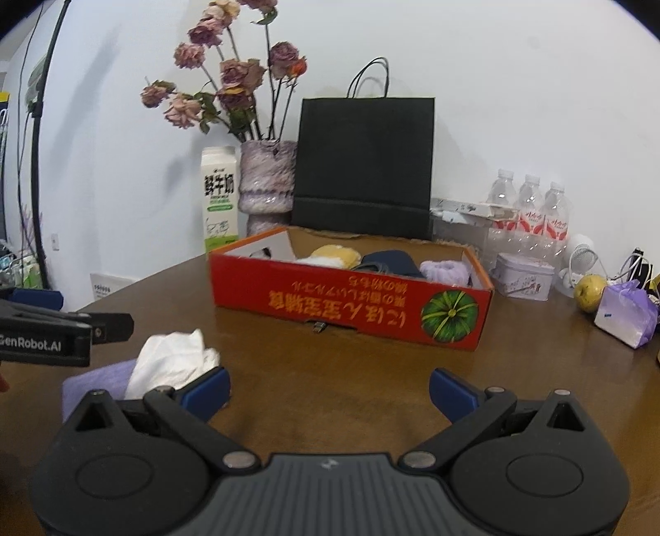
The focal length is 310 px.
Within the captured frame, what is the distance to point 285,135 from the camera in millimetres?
631

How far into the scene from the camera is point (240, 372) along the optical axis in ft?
0.842

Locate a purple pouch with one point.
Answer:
(627, 313)

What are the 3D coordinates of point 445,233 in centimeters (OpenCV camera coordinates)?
(20.4, -11.5, 51.2)

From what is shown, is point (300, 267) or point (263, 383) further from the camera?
point (300, 267)

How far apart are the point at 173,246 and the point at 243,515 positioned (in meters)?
0.924

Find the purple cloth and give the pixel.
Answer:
(96, 383)

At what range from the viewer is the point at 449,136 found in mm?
533

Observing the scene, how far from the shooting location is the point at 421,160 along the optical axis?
0.460 m

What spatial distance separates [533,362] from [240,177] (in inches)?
23.06

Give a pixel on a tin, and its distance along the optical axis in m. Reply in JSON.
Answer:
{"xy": [524, 276], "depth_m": 0.453}

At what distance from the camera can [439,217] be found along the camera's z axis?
49.2 cm

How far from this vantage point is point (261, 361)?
275 millimetres

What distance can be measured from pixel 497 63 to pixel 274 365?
708 mm

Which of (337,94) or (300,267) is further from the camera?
(337,94)

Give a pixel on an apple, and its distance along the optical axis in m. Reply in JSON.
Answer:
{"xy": [590, 286], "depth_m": 0.388}

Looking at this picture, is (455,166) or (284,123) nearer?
(455,166)

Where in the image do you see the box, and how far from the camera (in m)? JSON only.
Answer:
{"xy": [351, 305], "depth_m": 0.322}

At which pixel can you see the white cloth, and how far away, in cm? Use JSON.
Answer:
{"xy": [171, 363], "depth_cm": 22.4}

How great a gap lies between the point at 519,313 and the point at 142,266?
3.428 feet

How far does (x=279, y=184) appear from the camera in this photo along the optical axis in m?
0.554

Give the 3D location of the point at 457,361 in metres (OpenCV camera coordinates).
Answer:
(0.127, 0.064, 0.285)

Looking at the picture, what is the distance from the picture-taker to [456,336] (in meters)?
0.299
